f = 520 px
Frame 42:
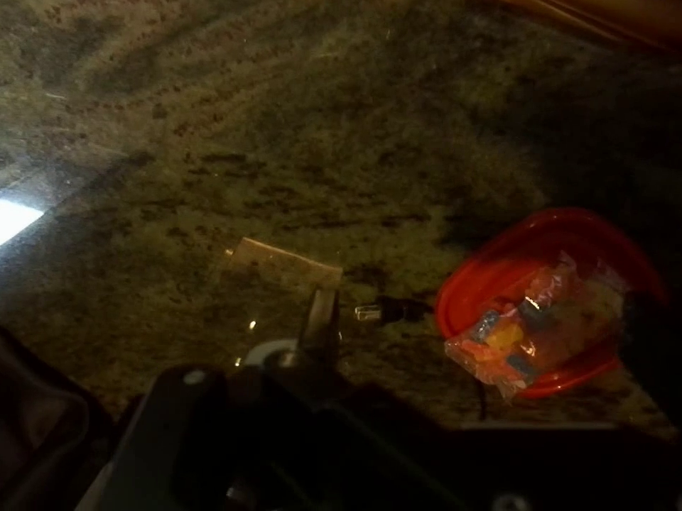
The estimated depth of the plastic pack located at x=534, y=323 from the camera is 38.4 centimeters.
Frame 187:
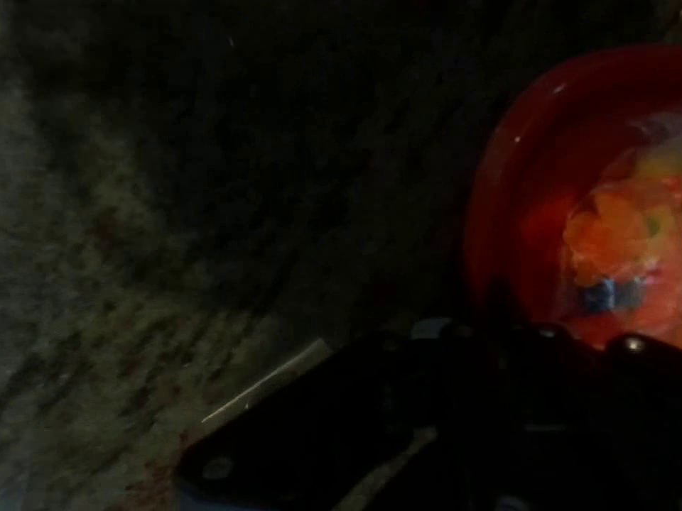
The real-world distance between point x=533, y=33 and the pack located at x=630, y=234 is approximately 10.7 centimeters.
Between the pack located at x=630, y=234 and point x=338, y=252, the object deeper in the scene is point x=338, y=252.
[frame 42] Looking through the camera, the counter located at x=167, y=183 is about 39.4 centimeters away.
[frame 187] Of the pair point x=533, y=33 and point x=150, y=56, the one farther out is point x=533, y=33.
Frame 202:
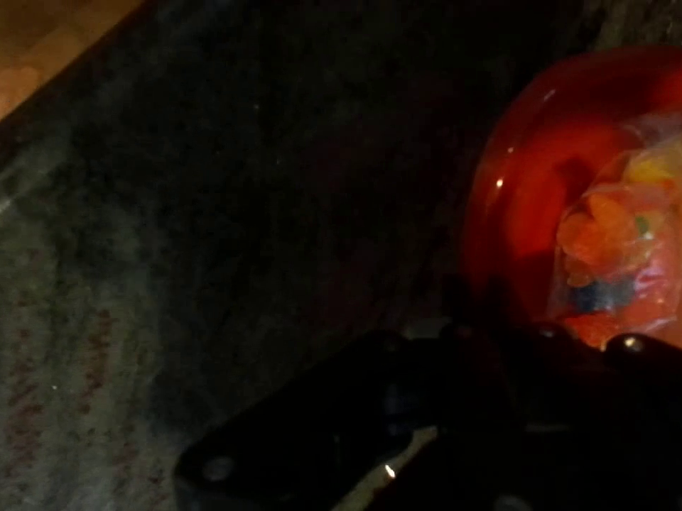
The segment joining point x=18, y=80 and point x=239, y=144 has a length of 6.7 centimeters.
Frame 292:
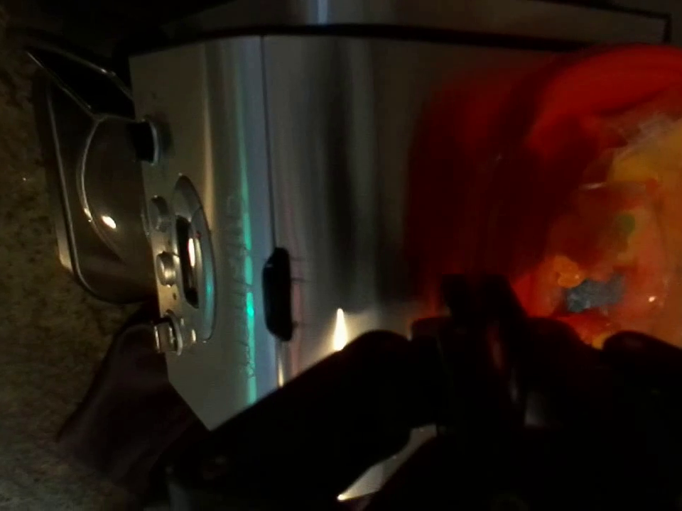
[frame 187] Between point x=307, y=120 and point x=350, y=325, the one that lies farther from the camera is point x=350, y=325.
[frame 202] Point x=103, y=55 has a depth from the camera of 16.7 centimeters.
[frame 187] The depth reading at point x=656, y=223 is 17.2 centimeters.
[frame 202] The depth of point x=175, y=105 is 18.0 centimeters.
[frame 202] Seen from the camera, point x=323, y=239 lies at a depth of 22.0 centimeters.
